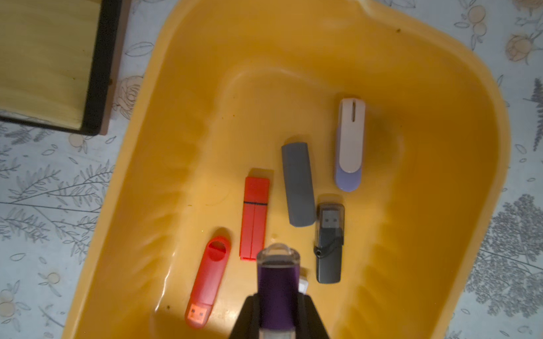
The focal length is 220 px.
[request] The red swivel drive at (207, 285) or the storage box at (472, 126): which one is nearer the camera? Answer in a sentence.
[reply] The red swivel drive at (207, 285) and the storage box at (472, 126) differ in depth, and the closer of them is the storage box.
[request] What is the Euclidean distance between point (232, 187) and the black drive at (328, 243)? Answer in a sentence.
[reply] As the crow flies, point (232, 187) to the black drive at (328, 243) is 0.079 m.
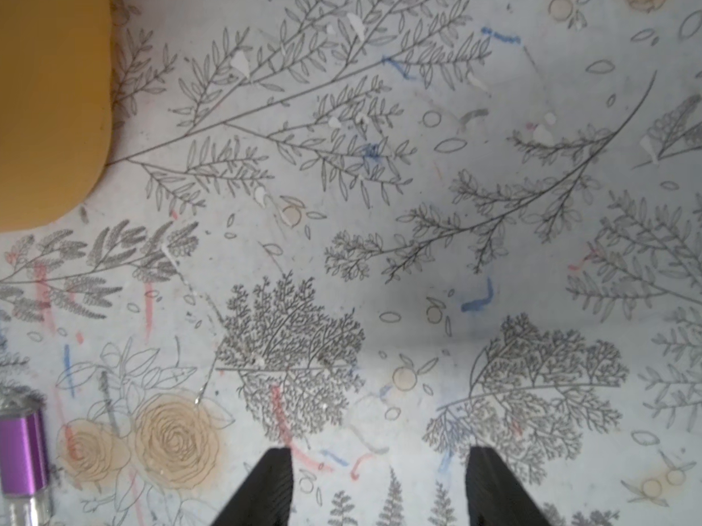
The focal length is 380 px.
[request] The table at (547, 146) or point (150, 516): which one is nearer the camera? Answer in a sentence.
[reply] The table at (547, 146) and point (150, 516) differ in depth, and the closer of them is the table at (547, 146).
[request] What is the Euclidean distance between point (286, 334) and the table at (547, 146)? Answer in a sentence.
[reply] As the crow flies, point (286, 334) to the table at (547, 146) is 0.116 m.
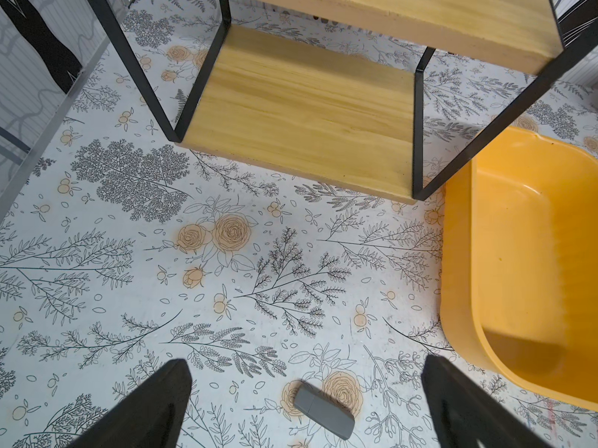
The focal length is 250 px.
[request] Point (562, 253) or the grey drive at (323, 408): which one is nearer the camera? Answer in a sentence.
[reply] Point (562, 253) and the grey drive at (323, 408) differ in depth, and the closer of them is the grey drive at (323, 408).
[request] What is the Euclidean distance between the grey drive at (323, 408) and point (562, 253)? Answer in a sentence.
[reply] As the crow flies, the grey drive at (323, 408) to point (562, 253) is 0.322 m.
